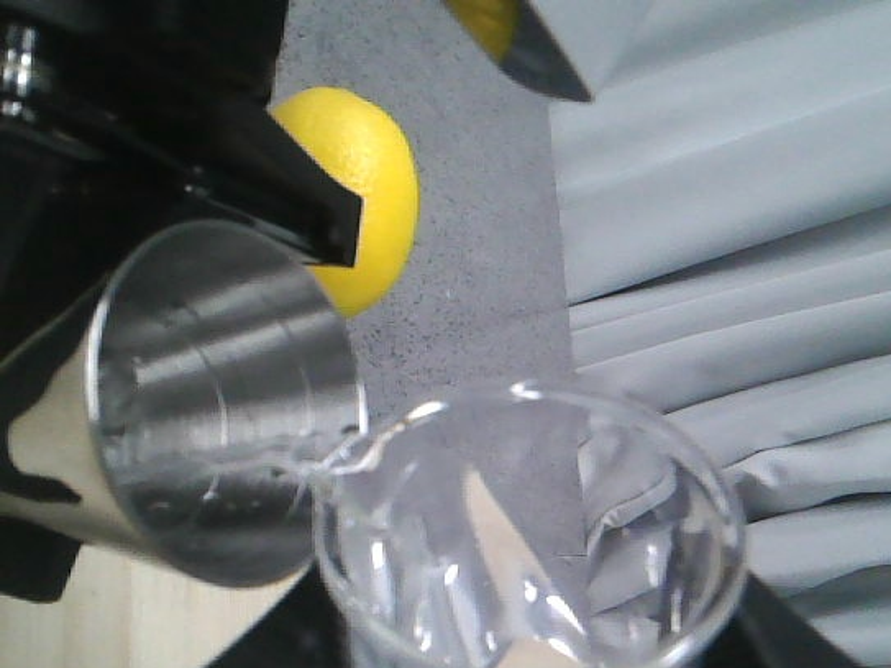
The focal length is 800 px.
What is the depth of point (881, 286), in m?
0.549
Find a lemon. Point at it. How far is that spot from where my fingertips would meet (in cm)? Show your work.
Where the fingertips would meet: at (535, 594), depth ≈ 11.7 cm
Lemon: at (351, 138), depth ≈ 27.3 cm
Ahead = object depth − fingertip depth = 27.3 − 11.7 = 15.6 cm
Right of the fingertips ≈ -6.1 cm
Down from the fingertips ≈ -11.2 cm
Distance = √(ahead² + right² + down²) = √(15.6² + (-6.1)² + (-11.2)²) = 20.1 cm
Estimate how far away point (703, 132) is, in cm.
65.8
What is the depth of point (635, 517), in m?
0.117
